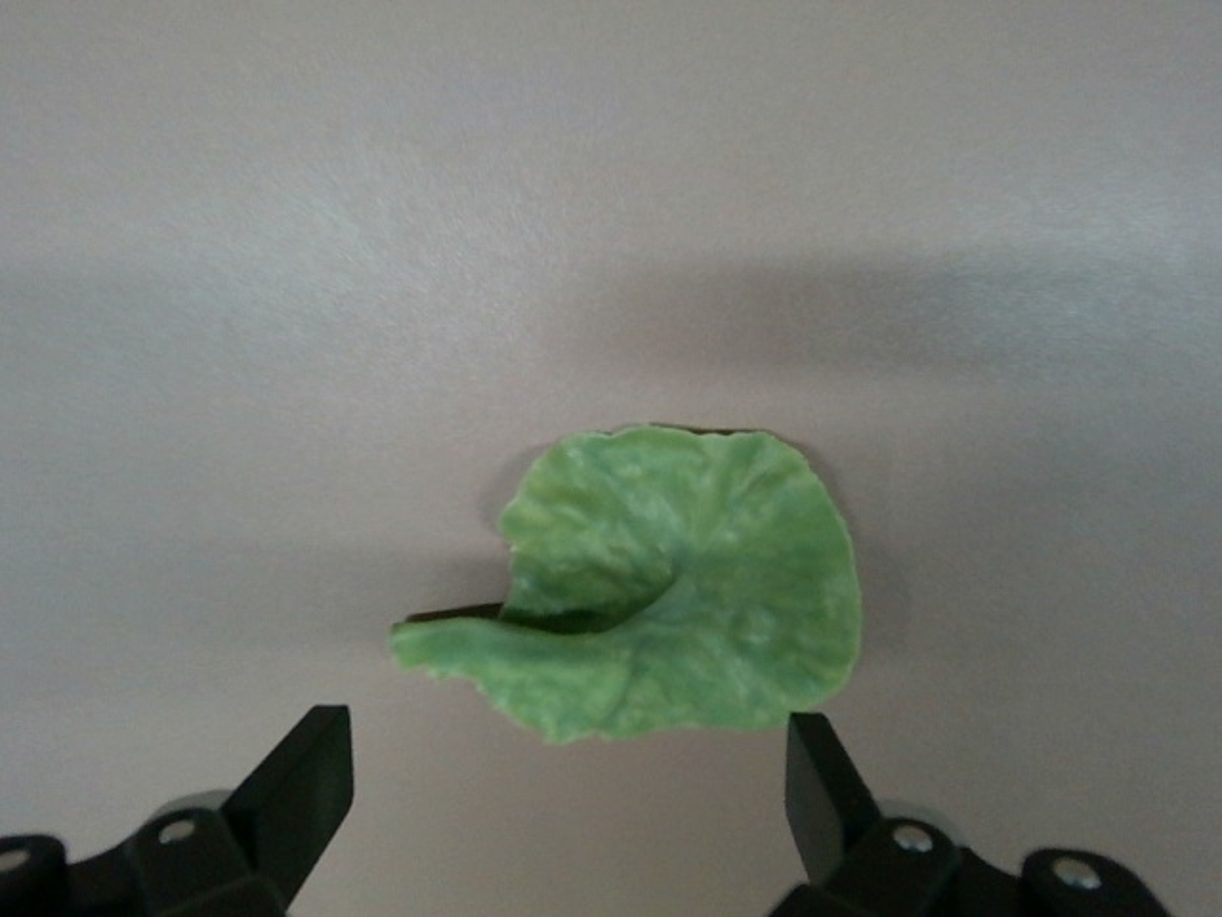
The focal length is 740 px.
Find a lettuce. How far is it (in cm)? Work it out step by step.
Position in the image: (684, 593)
Edge pixels: (613, 434), (633, 733)
Size in the image = √((633 - 613)² + (733 - 434)²) = 300 px
Actual size ≈ 10.0 cm
Distance = focal length · actual size / size in the image = 740 · 10.0 / 300 = 24.7 cm
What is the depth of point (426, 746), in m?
0.251
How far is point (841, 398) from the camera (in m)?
0.221
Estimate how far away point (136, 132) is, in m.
0.211
